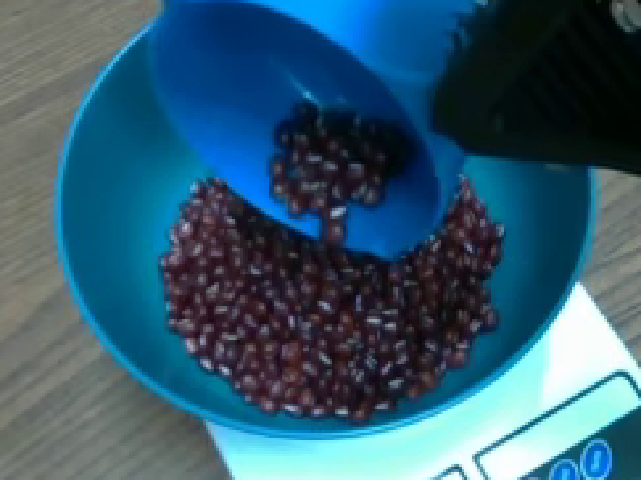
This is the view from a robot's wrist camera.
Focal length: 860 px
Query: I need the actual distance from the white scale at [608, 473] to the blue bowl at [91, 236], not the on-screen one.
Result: About 0.198 metres.
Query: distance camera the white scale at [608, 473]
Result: About 0.300 metres.
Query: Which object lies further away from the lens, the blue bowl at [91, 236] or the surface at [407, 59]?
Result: The blue bowl at [91, 236].
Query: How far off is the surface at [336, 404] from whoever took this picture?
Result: About 0.290 metres.
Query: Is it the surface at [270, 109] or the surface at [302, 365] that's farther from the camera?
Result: The surface at [302, 365].
